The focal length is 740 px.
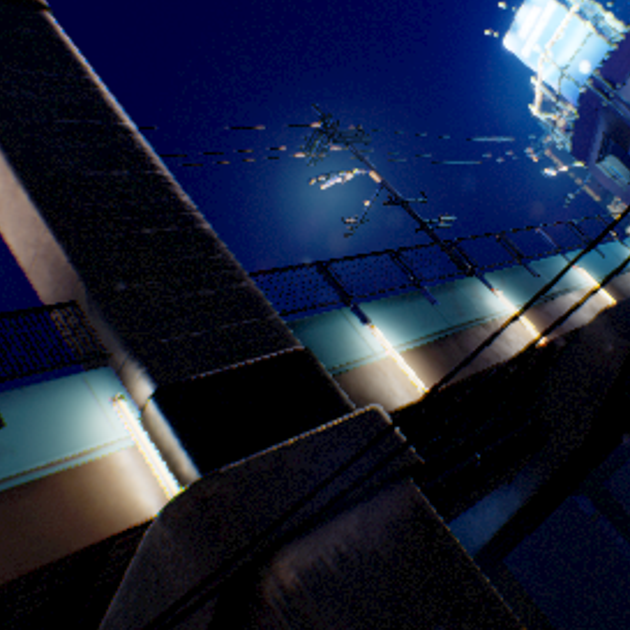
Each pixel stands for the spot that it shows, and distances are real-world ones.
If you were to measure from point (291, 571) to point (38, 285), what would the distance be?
671 cm

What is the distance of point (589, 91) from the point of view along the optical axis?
2343 centimetres

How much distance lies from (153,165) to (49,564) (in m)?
8.03

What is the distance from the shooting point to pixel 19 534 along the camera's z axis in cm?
1017

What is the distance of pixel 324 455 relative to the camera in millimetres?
11845

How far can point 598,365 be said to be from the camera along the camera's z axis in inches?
793

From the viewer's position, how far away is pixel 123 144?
610 inches

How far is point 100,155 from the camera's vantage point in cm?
1488

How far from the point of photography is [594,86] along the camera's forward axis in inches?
931

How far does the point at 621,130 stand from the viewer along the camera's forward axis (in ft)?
76.2

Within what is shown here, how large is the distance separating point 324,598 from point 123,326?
5.07 m

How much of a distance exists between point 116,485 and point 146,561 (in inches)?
44.5

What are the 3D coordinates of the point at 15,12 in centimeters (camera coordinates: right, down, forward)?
(-644, -682, 1715)

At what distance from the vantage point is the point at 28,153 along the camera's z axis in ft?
46.1

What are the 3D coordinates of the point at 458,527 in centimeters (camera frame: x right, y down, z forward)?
(493, 682, 2485)

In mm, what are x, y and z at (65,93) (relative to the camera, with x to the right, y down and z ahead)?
(-4902, -4643, 15828)
